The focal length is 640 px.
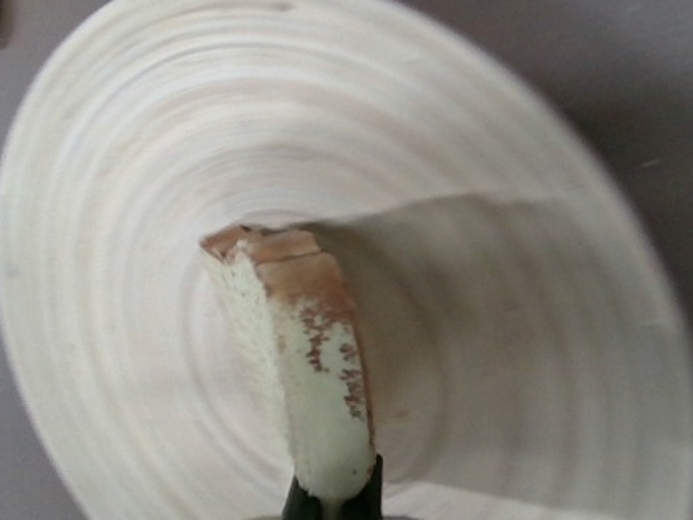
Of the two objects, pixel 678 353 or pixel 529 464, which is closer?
pixel 678 353

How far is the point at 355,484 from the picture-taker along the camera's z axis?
0.137 metres

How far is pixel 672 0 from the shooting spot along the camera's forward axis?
7.13 inches

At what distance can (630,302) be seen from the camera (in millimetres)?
180

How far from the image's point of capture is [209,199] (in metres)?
0.264

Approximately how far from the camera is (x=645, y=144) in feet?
0.644

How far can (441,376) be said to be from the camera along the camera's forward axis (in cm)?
24.3

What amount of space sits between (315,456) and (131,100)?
0.169m

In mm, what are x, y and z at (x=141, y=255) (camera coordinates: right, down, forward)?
(-90, -2, 289)

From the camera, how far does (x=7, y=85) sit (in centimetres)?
33.3

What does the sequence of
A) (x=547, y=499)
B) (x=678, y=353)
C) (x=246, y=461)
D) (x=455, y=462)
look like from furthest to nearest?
(x=246, y=461)
(x=455, y=462)
(x=547, y=499)
(x=678, y=353)

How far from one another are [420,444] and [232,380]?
9.2 centimetres

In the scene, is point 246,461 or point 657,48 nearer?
point 657,48

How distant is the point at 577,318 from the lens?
195 mm

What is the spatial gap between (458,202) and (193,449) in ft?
0.624

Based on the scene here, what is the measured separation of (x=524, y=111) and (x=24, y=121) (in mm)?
202

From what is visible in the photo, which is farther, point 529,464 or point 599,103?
point 529,464

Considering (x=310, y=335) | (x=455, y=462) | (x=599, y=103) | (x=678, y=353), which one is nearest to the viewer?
(x=310, y=335)

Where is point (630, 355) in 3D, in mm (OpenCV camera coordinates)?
(85, 28, 186)

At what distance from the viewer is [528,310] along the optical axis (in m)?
0.208

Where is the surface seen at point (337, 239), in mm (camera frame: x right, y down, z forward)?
(-3, -8, 243)

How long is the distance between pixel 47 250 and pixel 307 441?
210 millimetres

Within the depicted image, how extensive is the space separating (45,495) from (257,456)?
21.9 centimetres
